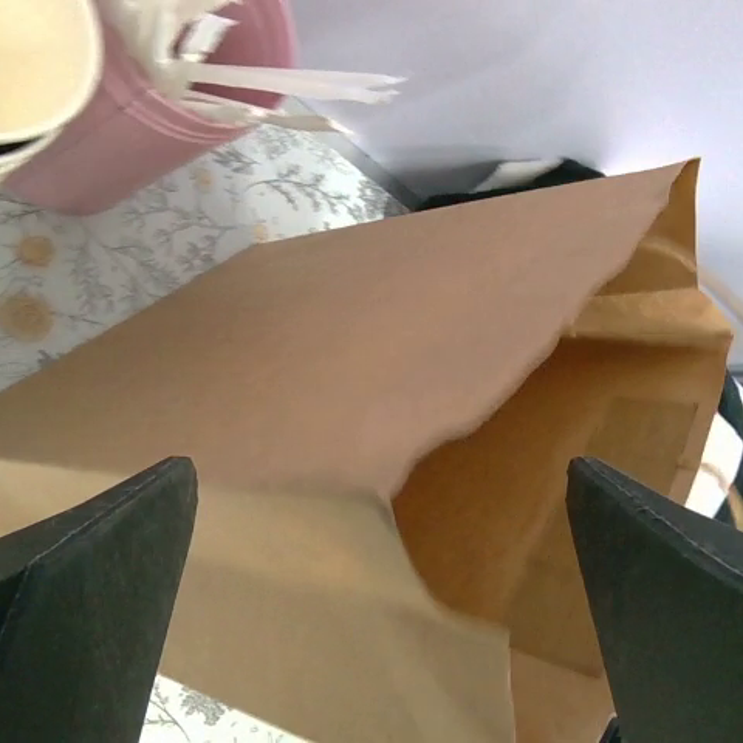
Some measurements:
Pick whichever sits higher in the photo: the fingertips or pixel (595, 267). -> pixel (595, 267)
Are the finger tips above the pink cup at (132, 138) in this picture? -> no
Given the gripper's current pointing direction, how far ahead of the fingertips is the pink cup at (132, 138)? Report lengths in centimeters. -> 20 cm
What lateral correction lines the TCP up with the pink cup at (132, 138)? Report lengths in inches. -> 5 in to the left
